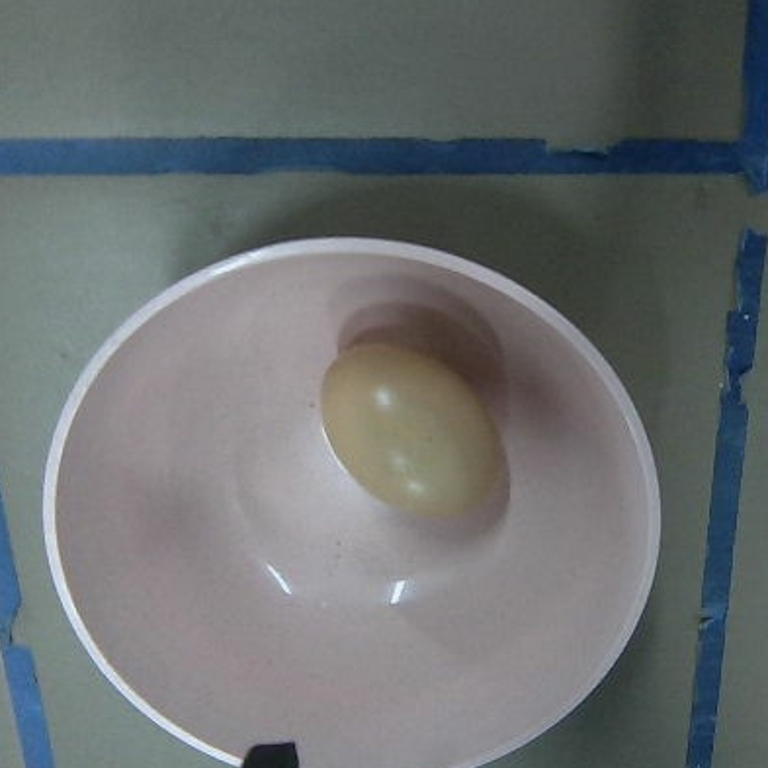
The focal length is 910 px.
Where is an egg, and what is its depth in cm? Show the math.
Pixel: (409, 430)
Edge pixels: (338, 357), (481, 501)
Span in the image = sqrt((481 - 338)**2 + (501 - 357)**2) = 203 px
True span ~ 5.7 cm
Distance = focal length * true span / span in the image = 910 * 5.7 / 203 = 25.6 cm
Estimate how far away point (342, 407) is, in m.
0.248
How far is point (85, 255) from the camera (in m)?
0.262
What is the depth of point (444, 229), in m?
0.267
